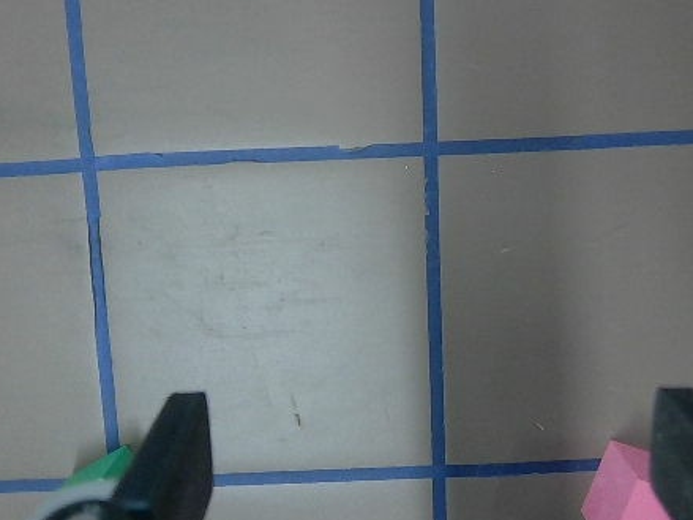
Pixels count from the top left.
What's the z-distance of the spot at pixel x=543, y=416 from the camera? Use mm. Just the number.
541
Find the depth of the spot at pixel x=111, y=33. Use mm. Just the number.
503
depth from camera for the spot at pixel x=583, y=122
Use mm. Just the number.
500
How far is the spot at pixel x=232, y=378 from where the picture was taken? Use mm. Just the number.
545
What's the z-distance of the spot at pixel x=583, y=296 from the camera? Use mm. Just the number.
524
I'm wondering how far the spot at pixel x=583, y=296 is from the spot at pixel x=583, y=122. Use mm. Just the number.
123
